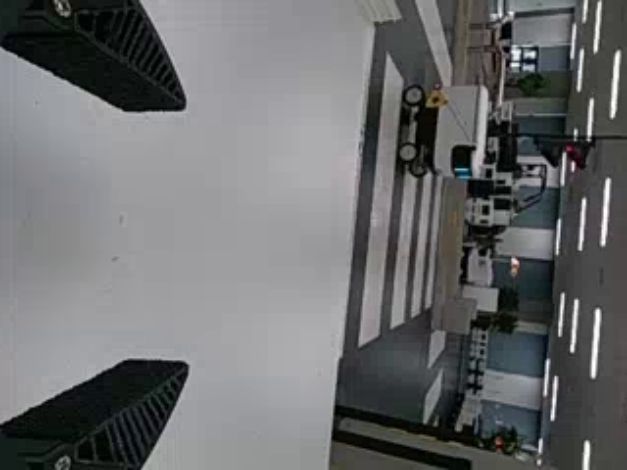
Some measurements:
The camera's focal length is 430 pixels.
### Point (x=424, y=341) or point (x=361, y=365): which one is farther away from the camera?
point (x=424, y=341)

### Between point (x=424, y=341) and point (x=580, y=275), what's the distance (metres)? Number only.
5.37

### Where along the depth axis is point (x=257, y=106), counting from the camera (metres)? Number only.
0.37

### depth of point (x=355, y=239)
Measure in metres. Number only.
2.88

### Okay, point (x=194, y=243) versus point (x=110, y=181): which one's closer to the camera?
point (x=110, y=181)

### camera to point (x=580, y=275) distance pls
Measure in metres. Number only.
8.88

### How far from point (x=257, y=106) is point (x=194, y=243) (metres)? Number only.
0.14

